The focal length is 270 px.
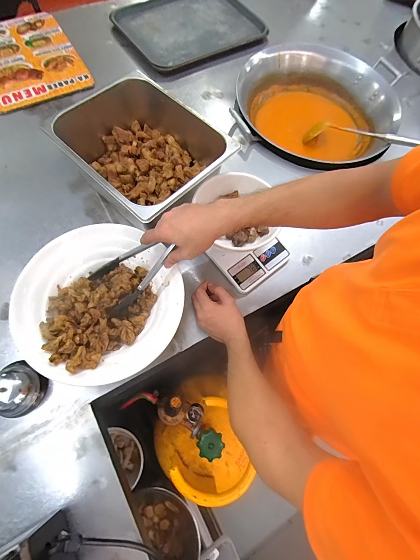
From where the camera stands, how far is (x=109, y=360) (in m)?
0.467

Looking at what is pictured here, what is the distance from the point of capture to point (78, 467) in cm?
45.5

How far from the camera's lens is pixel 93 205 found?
64.9 cm

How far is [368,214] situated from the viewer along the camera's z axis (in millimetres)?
379

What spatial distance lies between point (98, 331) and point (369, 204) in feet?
1.567

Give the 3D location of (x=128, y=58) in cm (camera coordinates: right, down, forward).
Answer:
(-26.4, -72.0, 86.9)

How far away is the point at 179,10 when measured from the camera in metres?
0.959

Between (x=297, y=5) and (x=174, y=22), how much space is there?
0.528 metres

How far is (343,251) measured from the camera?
64.7cm

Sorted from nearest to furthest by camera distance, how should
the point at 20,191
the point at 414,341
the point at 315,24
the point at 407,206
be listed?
1. the point at 414,341
2. the point at 407,206
3. the point at 20,191
4. the point at 315,24

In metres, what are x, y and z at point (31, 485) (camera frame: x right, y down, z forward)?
(-0.298, 0.342, 0.446)

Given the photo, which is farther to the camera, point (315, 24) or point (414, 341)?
point (315, 24)

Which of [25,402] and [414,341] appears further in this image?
[25,402]

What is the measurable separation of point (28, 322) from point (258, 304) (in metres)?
0.434

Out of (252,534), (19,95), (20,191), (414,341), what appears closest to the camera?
(414,341)

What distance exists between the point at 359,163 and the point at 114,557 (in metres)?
0.979

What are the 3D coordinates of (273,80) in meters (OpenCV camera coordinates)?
(0.213, -0.673, 0.903)

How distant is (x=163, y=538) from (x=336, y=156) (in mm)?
1253

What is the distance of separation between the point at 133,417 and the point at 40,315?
1.693ft

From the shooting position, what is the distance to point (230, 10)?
0.974 m

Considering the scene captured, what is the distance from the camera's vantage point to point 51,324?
478mm

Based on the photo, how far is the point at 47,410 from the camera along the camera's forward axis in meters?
0.487
